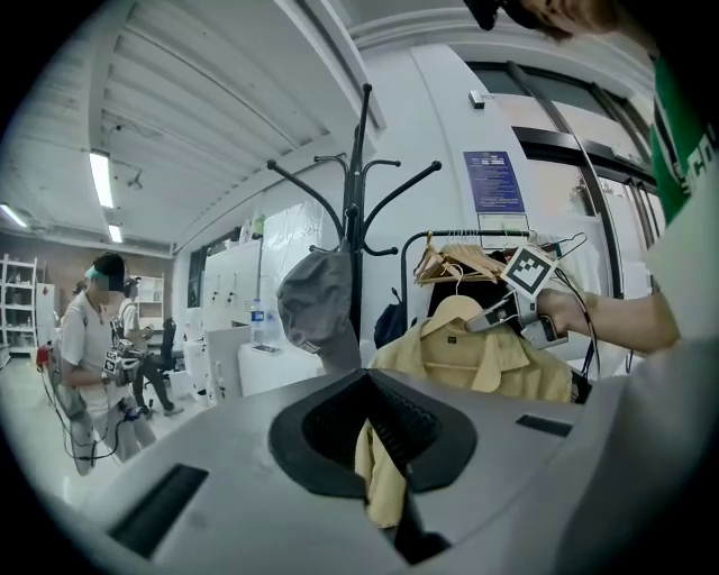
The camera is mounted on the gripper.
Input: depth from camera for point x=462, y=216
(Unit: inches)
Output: 32.9 in.
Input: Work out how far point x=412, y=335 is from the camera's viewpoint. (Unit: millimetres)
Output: 368 mm.
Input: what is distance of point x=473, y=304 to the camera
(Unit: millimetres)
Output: 302 mm.
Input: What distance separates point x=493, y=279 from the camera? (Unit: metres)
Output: 0.479 m.
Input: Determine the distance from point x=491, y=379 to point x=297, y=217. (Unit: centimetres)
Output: 87.5 cm.
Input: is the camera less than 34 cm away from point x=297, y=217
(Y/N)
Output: N.
